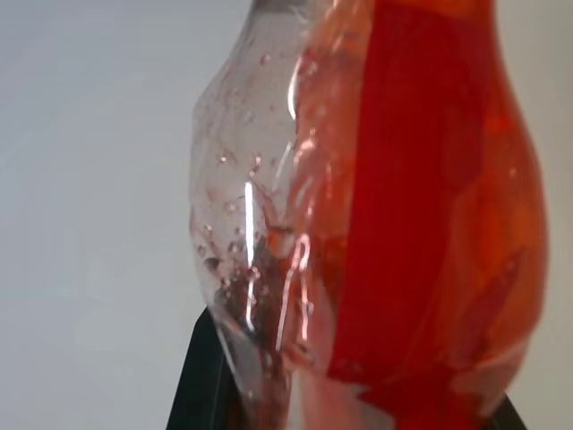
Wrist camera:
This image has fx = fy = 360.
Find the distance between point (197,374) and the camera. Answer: around 6.5 centimetres
